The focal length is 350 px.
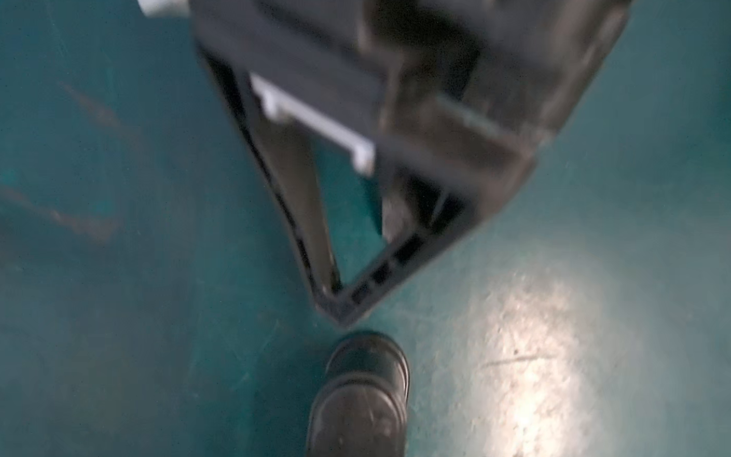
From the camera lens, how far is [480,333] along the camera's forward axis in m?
0.15

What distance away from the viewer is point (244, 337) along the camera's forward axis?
15.2cm

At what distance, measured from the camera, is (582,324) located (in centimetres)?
14.8

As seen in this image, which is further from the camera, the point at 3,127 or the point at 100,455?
the point at 3,127

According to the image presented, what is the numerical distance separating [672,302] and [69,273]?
0.887 ft

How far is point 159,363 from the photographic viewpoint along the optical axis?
15.1cm

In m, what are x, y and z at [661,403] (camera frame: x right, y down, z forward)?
(0.131, 0.072, 0.140)

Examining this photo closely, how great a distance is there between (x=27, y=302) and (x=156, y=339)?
0.195 feet

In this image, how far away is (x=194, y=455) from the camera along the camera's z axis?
0.14 meters

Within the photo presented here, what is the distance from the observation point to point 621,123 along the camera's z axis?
165 mm

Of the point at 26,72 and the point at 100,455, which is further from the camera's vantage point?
the point at 26,72

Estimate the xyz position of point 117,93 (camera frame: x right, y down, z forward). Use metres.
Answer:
(-0.114, -0.058, 0.175)

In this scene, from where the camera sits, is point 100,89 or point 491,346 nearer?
point 491,346

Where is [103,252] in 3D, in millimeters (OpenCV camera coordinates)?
(-116, 11, 161)

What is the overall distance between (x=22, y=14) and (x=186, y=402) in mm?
187

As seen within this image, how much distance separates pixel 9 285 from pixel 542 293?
9.32 inches

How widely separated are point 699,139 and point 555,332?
0.365ft

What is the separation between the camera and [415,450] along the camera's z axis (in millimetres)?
140

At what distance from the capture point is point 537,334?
5.81 inches

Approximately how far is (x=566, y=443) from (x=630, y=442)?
2.8cm

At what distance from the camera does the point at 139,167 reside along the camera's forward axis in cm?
16.8
